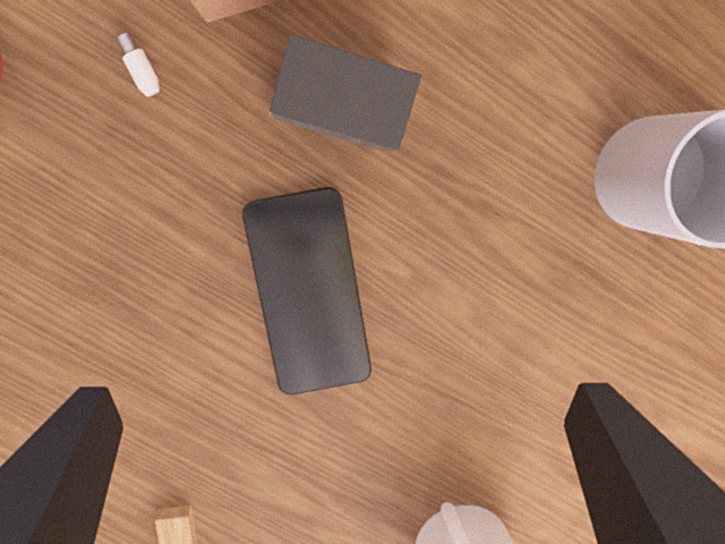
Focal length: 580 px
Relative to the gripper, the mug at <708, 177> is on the right.
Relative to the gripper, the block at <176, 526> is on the left.
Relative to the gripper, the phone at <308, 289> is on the left.
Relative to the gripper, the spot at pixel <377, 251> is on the right.
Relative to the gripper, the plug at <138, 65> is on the left.
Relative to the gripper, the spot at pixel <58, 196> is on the left.
